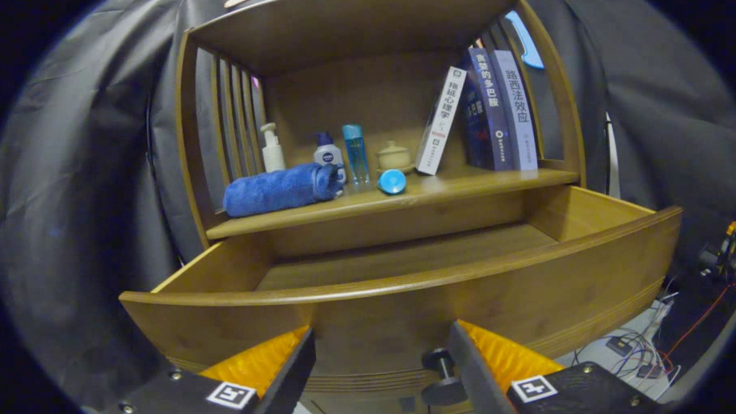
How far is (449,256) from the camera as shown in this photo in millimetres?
379

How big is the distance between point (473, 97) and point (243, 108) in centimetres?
45.6

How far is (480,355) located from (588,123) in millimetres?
1026

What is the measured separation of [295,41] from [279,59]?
9.1 centimetres

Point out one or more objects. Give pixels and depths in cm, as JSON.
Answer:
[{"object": "wooden drawer", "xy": [393, 306], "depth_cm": 13.3}, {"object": "countertop", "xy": [425, 193], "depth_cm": 30.5}, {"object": "blue towel", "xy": [279, 189], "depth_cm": 34.8}]

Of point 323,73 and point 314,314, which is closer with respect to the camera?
point 314,314

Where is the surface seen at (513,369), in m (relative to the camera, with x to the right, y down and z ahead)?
(0.059, 0.075, 0.075)

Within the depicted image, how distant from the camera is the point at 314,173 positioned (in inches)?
14.41

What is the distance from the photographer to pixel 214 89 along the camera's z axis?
0.361 m

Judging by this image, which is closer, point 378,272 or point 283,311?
point 283,311

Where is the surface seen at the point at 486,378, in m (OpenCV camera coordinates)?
(0.044, 0.073, 0.072)

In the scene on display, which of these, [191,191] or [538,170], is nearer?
[191,191]

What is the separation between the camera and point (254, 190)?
1.155ft

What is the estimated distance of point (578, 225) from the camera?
27.5 cm

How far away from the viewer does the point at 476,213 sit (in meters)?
0.450

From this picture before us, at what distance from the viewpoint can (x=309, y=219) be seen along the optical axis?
305 mm

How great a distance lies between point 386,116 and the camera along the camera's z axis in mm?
616

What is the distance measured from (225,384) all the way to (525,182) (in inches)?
14.05
